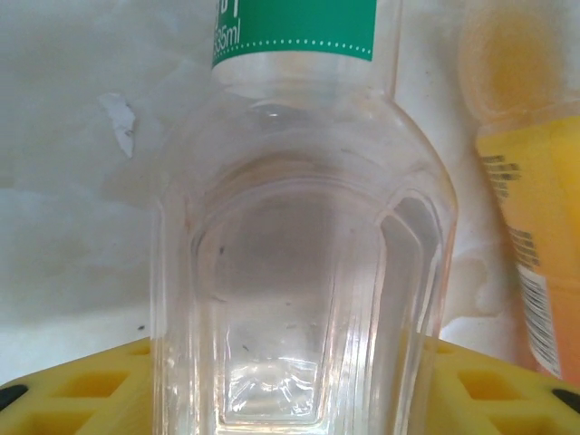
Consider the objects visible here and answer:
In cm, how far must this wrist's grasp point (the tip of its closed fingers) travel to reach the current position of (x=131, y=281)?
5.6

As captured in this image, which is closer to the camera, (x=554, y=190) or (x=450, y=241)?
(x=554, y=190)

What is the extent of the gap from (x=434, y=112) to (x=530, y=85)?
3.7 centimetres

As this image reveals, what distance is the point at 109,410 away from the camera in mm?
60

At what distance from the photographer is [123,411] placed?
0.065 metres

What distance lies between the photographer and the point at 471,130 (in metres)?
0.126

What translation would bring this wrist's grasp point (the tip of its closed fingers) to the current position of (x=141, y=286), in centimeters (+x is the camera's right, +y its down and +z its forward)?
(-4.7, -1.3, 2.2)

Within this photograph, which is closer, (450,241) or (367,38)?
(367,38)

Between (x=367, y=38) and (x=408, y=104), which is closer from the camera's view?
(x=367, y=38)

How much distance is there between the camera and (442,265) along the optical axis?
0.129 meters

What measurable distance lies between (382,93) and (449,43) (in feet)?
0.100

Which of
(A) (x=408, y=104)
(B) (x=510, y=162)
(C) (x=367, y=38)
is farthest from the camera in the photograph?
(A) (x=408, y=104)

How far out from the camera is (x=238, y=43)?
7.3cm

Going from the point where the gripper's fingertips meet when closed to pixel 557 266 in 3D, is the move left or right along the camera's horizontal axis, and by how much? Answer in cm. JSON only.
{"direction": "right", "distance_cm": 7.3}

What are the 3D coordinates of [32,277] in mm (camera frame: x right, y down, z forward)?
(-79, 18, 111)

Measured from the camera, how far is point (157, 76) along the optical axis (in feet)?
0.356

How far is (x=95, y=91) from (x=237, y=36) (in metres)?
0.058

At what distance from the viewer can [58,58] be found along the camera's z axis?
0.341 ft

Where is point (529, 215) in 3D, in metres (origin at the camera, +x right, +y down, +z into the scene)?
(0.068, -0.001, 0.097)

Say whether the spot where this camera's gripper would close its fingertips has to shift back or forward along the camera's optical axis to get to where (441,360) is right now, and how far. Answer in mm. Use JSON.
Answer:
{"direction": "back", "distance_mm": 18}

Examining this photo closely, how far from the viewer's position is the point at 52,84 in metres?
0.105

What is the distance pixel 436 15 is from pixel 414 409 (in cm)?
12.1

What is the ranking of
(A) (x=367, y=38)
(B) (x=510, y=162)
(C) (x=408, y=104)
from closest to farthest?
(A) (x=367, y=38) → (B) (x=510, y=162) → (C) (x=408, y=104)

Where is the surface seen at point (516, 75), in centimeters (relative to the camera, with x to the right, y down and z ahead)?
(8.2, -5.1, 12.4)

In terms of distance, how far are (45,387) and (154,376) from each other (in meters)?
0.020

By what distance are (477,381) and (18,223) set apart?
13.0cm

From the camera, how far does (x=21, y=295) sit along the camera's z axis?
11.1cm
